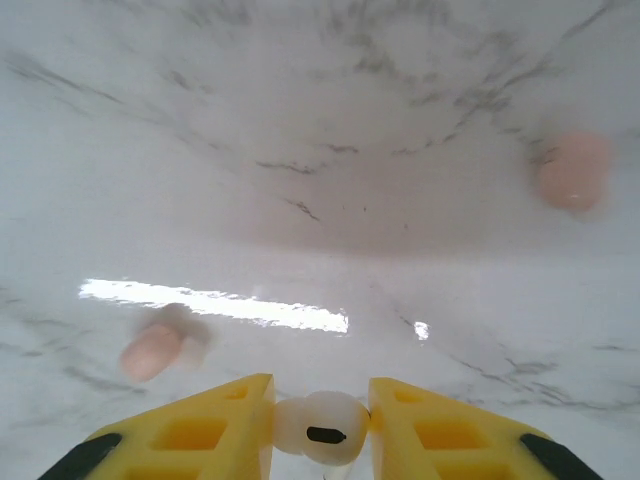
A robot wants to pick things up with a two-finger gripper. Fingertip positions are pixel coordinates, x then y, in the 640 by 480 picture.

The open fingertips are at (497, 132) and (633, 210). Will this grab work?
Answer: Yes

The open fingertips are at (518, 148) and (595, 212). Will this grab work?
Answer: Yes

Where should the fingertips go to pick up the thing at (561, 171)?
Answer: [[517, 132], [612, 209]]

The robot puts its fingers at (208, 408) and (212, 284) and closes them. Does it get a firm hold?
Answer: No

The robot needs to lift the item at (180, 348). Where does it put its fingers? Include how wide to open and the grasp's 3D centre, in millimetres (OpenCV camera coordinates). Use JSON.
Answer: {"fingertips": [[159, 278], [165, 404]], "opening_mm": 52, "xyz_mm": [-54, 35, 136]}

